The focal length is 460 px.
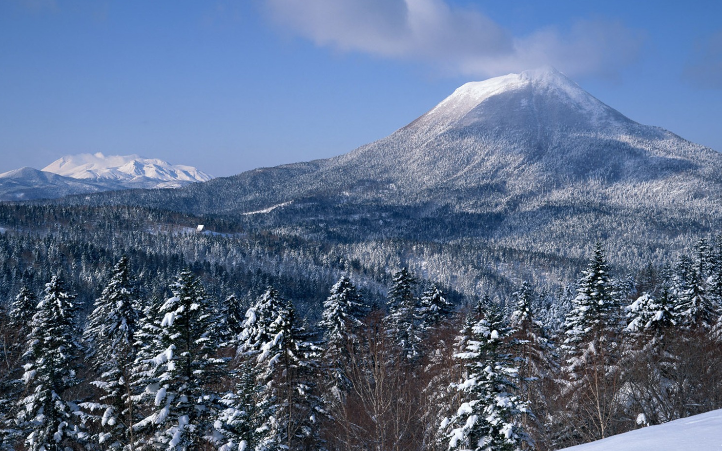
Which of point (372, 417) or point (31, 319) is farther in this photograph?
point (31, 319)

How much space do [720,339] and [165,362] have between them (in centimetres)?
2788

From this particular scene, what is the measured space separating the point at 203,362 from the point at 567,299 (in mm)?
75099

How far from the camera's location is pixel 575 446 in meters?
7.04

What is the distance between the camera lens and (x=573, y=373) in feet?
80.4

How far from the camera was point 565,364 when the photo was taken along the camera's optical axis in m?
27.5

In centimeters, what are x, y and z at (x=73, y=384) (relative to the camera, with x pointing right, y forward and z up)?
(-1198, 1871, -668)

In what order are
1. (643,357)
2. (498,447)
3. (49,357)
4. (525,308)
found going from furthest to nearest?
(525,308)
(643,357)
(49,357)
(498,447)

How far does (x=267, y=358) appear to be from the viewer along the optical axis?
21860 millimetres

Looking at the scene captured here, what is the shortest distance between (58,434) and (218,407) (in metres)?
8.04

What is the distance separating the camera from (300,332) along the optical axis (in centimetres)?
2245

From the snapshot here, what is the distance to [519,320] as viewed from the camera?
2729 centimetres

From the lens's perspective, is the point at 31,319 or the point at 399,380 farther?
the point at 31,319

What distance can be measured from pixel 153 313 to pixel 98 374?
70.6 feet

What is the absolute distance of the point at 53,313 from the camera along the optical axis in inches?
919

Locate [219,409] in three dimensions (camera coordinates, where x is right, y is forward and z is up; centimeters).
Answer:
(-467, 1489, -609)

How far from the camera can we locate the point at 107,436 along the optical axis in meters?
15.5

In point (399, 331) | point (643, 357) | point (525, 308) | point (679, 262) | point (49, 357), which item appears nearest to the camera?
point (49, 357)

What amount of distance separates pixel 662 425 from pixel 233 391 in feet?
53.2

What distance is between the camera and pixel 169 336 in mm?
14950

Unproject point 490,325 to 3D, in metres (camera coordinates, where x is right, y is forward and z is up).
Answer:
(4.50, 16.00, -3.52)

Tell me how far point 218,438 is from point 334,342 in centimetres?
1374

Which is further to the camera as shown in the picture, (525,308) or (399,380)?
(525,308)
